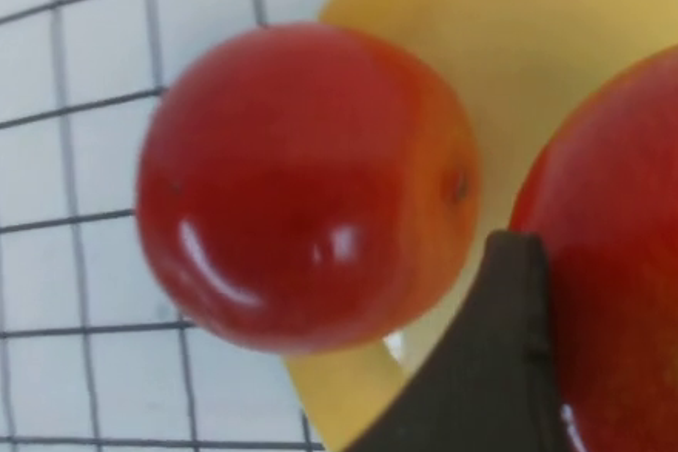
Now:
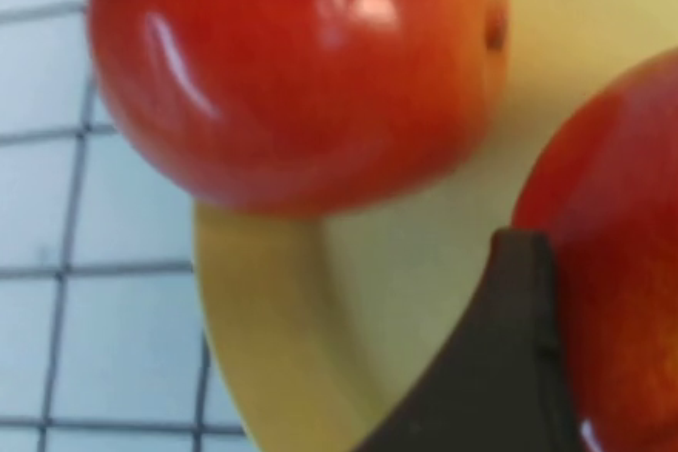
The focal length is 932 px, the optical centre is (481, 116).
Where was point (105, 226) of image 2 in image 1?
hidden
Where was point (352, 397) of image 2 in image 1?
hidden
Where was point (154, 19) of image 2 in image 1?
[186, 234]
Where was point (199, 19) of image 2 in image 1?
[218, 235]
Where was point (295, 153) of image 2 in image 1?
[307, 322]
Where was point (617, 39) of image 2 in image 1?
hidden
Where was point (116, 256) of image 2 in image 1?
hidden
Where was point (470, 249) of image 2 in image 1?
hidden
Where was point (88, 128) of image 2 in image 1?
hidden
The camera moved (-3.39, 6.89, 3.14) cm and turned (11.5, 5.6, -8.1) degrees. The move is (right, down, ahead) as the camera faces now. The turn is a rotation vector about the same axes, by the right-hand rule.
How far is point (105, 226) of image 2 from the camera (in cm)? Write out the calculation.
Match in image 1: hidden, so can't triangulate
Estimated depth ≈ 25.1 cm
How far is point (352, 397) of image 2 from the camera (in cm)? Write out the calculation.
Match in image 1: hidden, so can't triangulate
Estimated depth ≈ 20.0 cm
